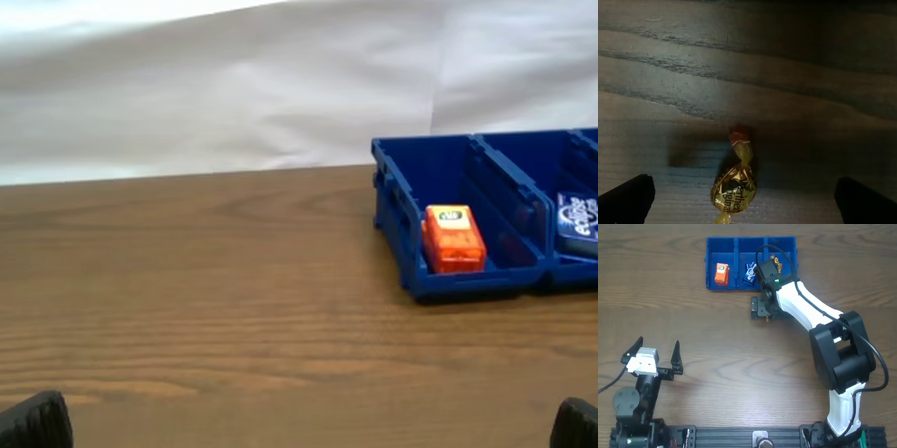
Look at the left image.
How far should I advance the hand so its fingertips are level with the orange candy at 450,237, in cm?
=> roughly 28.3 centimetres
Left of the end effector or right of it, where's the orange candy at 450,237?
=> right
